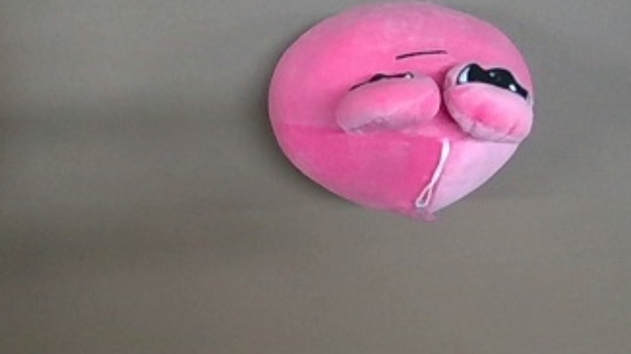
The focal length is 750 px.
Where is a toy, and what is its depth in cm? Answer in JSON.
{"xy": [399, 101], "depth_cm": 42.7}
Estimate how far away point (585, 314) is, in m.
0.654
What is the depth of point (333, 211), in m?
0.643
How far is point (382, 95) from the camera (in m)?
0.431
